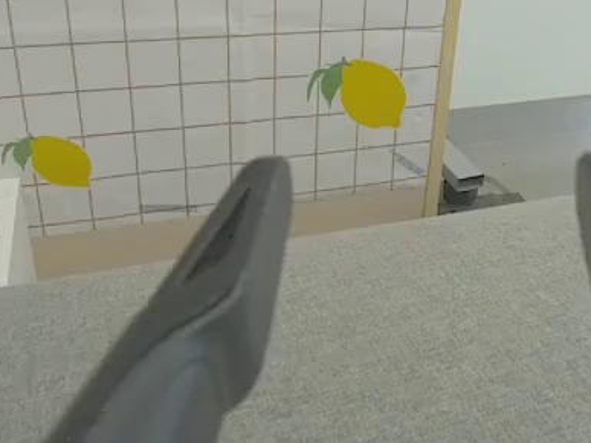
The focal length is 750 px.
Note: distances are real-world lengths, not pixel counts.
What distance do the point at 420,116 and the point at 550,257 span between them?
57.7cm

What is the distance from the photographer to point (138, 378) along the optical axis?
0.255 feet

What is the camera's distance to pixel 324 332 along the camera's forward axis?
287mm

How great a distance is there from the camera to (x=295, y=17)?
777 mm

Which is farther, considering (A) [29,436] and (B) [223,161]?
(B) [223,161]

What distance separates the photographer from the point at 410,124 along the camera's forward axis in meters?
0.890

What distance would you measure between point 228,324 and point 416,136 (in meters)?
0.838

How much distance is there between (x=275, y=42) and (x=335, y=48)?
2.68 inches

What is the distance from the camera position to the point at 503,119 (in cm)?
119.3

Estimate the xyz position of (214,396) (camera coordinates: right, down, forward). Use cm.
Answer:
(-0.8, 1.8, 8.4)

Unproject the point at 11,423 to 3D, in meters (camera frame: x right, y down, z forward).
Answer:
(-0.087, 0.062, 0.254)

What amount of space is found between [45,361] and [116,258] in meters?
0.609

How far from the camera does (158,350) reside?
0.081 m

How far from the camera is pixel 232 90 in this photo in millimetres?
807

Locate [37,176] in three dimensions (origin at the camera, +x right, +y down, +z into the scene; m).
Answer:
(-0.263, -0.050, 0.807)

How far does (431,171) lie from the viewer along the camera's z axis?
3.073 feet

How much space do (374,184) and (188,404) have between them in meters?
0.855

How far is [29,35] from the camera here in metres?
0.725

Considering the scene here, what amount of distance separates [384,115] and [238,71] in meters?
0.184
